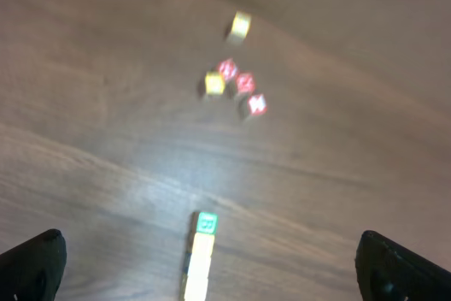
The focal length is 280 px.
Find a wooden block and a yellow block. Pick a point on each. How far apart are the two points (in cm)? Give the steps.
Wooden block: pixel (254, 103), depth: about 47.7 cm
Yellow block: pixel (214, 81), depth: about 46.2 cm
Gap across the image: about 7.5 cm
Depth gap = 47.7 - 46.2 = 1.5 cm
Straight-line distance = sqrt(gap across the image^2 + depth gap^2) = sqrt(7.5^2 + 1.5^2) = 7.6 cm
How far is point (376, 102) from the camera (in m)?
0.606
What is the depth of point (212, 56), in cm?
50.7
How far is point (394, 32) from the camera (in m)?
0.667
